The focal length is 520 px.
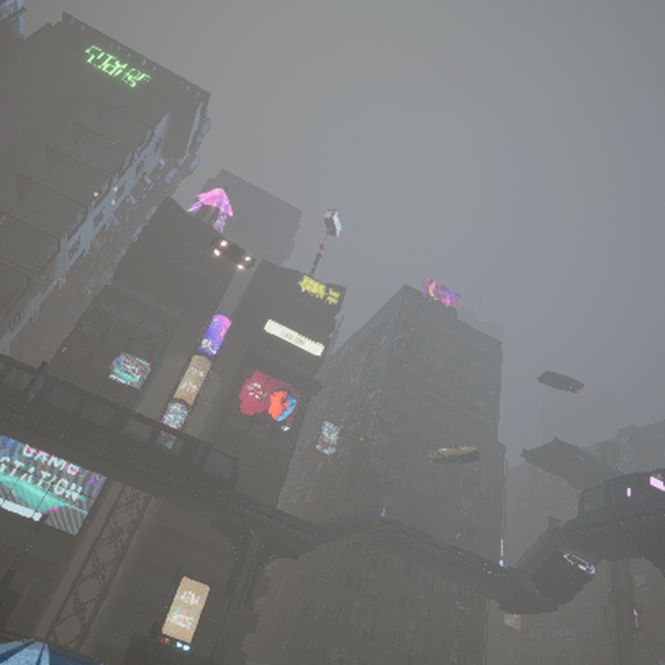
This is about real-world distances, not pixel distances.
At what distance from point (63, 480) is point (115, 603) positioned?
11.9 meters

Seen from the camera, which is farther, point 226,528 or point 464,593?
point 464,593

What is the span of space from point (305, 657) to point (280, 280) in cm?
3984

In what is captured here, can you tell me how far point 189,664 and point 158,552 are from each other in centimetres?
1281

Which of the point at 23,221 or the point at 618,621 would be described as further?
the point at 23,221

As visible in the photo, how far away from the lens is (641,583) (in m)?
76.5

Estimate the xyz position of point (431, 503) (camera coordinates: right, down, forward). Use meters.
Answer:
(11.08, 18.82, 60.78)

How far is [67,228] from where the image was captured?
6350cm

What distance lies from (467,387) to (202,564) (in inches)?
1592

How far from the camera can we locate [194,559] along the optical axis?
49.1 m

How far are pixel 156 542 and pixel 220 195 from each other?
1702 inches

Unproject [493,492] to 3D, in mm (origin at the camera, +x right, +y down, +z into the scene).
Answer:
(19891, 19340, 66884)

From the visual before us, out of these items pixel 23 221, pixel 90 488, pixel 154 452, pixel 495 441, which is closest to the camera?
pixel 154 452

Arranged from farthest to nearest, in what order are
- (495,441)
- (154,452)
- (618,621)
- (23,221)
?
1. (495,441)
2. (23,221)
3. (618,621)
4. (154,452)

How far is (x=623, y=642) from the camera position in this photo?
55.8 meters

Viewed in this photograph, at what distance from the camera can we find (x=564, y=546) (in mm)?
47402

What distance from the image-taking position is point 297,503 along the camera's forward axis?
7543 centimetres

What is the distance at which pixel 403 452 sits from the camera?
6410cm

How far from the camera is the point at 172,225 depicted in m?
63.4

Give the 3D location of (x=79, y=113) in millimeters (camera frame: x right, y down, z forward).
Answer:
(-35209, -30566, 70190)

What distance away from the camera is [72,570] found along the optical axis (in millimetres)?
82653

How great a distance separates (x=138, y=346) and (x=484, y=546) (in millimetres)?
45174

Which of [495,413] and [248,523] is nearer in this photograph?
[248,523]
